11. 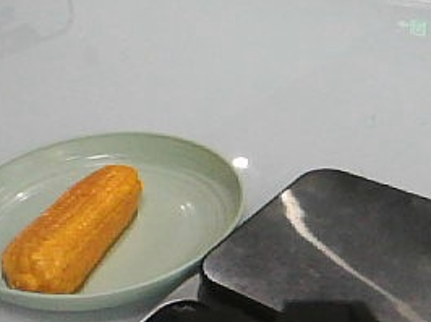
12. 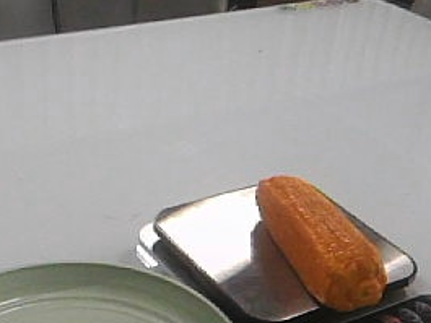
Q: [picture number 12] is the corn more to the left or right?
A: right
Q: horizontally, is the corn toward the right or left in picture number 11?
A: left
